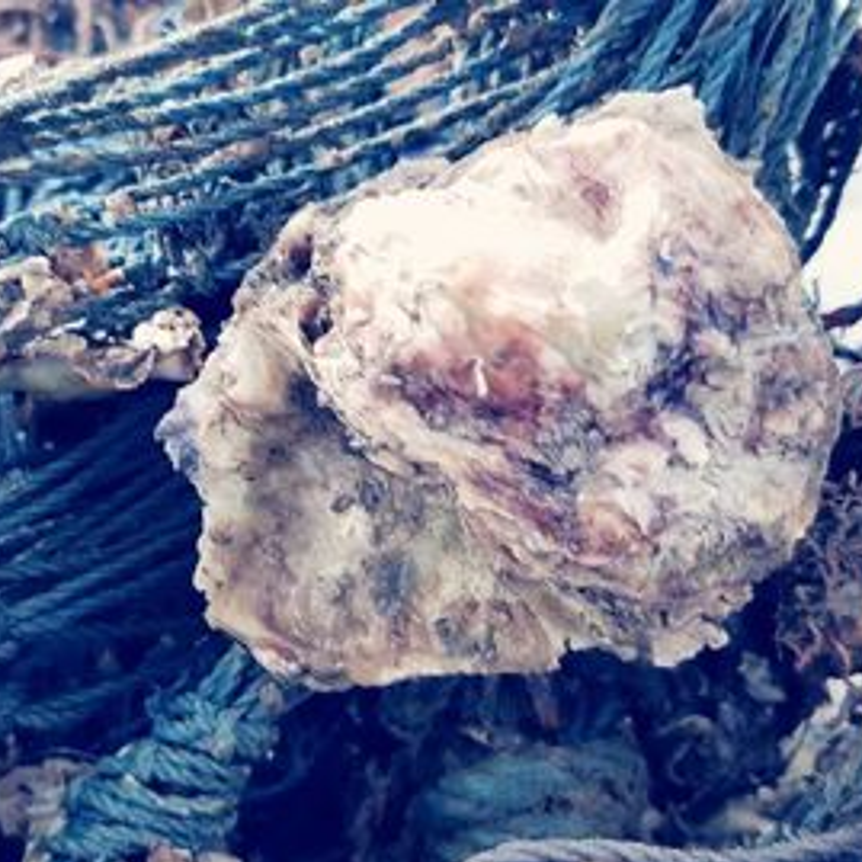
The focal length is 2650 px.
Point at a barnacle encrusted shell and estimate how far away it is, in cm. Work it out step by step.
Location: (514, 408)
Opposite edges: (200, 562), (796, 273)
Apparent span = √((796 − 200)² + (562 − 273)²) = 662 px
Actual span ≈ 8.8 cm
Depth = focal length × actual span ÷ apparent span = 2650 × 8.8 ÷ 662 = 35.2 cm
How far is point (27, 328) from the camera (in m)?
0.39
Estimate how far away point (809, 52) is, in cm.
39.0
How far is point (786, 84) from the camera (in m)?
0.39
